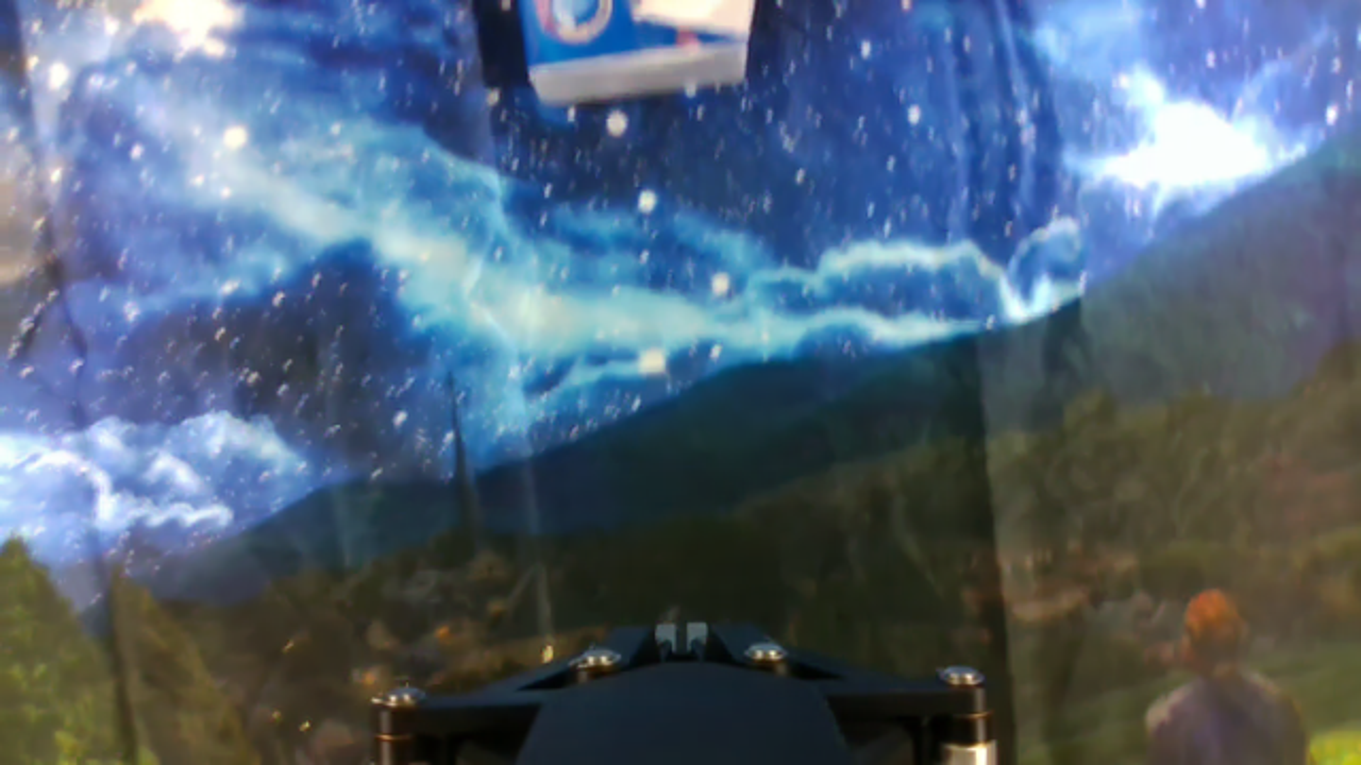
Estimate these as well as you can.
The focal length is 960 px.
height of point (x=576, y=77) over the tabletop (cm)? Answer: 3cm.
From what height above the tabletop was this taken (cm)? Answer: 45cm.
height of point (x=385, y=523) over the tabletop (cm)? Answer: 0cm.
